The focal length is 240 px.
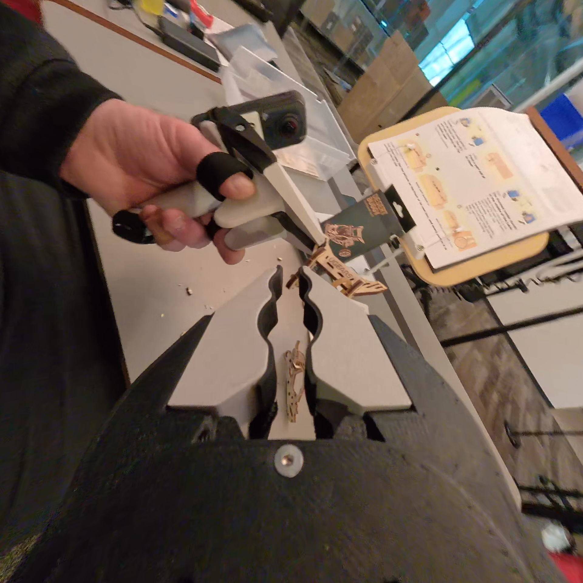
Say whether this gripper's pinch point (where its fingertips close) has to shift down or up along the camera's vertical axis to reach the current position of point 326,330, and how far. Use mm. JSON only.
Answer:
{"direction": "down", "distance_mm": 29}

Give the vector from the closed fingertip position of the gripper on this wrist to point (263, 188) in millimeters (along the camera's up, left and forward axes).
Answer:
(58, 20, 21)

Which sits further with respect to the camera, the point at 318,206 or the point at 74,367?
the point at 318,206

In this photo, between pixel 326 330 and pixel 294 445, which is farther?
pixel 326 330

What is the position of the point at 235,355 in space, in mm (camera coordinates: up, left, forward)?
(-20, 18, 77)

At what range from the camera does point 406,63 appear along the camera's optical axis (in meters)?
2.671

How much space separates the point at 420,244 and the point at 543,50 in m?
5.375

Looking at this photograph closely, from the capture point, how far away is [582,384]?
3303mm

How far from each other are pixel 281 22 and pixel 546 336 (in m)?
4.722

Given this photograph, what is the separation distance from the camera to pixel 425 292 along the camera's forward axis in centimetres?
218.1

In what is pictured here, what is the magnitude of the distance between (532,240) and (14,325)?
710 millimetres

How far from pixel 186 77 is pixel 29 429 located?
2.138 ft

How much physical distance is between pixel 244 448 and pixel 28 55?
0.247m

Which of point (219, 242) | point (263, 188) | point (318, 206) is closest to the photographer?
point (263, 188)

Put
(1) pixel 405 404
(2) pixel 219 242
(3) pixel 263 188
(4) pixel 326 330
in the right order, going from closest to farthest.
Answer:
(1) pixel 405 404 → (4) pixel 326 330 → (3) pixel 263 188 → (2) pixel 219 242

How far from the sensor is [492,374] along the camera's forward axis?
2.832 metres

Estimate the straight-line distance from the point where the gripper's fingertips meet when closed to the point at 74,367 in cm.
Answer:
23.7

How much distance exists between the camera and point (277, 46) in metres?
0.947

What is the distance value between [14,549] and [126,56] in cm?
67.5

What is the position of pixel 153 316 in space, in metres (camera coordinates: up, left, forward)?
(-0.029, 0.163, 0.287)

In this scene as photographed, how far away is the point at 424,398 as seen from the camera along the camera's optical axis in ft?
0.215

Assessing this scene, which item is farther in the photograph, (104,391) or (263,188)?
(104,391)

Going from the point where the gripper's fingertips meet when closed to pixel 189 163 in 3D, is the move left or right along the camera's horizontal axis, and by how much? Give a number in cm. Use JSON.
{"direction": "left", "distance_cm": 7.4}

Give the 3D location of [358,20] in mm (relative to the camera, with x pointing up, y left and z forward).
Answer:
(4750, -1170, 4292)

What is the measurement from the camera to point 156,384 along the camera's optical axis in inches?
2.69

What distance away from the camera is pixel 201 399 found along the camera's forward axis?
65 millimetres

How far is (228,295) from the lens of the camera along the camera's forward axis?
36.1 cm
